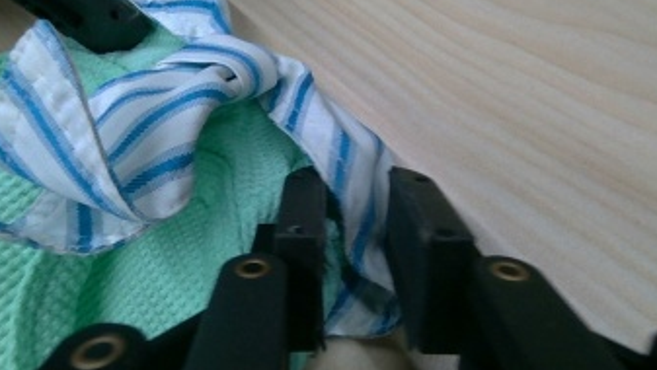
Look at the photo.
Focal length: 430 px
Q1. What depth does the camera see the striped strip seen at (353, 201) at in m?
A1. approx. 0.089 meters

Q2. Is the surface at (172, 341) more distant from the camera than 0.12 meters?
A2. no

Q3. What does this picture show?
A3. It shows a black gripper with its jaws around a blue and white striped fabric strip tied around a green cloth on a light wood-grain surface.

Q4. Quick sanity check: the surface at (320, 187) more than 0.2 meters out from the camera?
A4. no

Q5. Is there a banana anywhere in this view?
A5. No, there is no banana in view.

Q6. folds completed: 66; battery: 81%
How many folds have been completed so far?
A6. So far, 66 folds have been completed.

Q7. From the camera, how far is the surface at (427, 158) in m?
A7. approx. 0.125 meters

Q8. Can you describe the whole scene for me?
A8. A black gripper reaches in from the bottom of the view, with its jaws on either side of a white and blue striped piece of fabric. The striped fabric is knotted around a textured green cloth, and both rest on a pale surface with a wood-grain pattern. Part of another dark object shows at the top left.

